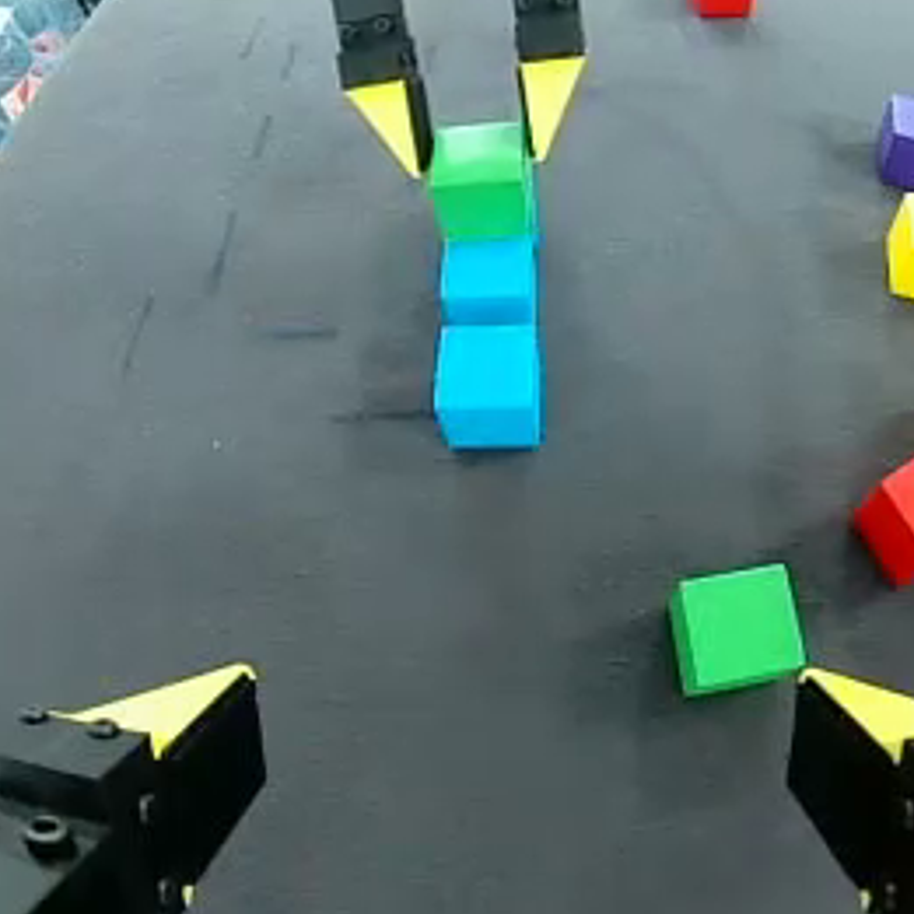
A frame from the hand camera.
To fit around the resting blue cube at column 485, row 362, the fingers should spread 3 centimetres.
